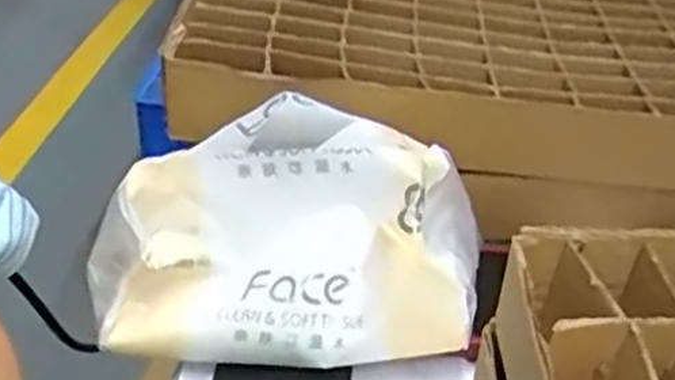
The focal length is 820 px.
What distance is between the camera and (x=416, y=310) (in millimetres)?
333

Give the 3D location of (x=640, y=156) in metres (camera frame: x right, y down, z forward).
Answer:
(0.162, -0.018, 0.429)

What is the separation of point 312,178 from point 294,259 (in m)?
0.04

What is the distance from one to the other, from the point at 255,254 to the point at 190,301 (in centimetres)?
3.4

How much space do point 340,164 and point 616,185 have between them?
7.26 inches

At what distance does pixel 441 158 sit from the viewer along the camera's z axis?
379 mm

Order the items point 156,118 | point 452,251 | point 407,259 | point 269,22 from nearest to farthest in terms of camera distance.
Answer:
1. point 407,259
2. point 452,251
3. point 269,22
4. point 156,118

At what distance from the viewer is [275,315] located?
1.132 feet

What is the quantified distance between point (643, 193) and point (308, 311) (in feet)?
0.71

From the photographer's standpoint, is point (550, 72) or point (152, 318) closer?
point (152, 318)

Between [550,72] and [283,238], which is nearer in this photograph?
[283,238]

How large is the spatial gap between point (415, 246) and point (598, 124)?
14.4 cm

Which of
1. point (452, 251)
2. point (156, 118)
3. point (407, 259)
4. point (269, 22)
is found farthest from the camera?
point (156, 118)

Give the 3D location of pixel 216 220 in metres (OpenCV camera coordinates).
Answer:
(-0.053, 0.013, 0.364)

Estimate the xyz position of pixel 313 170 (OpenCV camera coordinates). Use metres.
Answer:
(-0.010, -0.008, 0.350)

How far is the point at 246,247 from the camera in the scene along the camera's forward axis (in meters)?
0.36

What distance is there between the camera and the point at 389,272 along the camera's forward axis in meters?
0.34

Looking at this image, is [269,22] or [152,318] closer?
[152,318]

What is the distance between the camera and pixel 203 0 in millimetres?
479

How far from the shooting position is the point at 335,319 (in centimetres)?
35.1

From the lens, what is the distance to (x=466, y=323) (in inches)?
13.69

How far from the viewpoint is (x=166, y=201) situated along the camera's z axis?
373 mm

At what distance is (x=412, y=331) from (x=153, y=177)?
0.13m
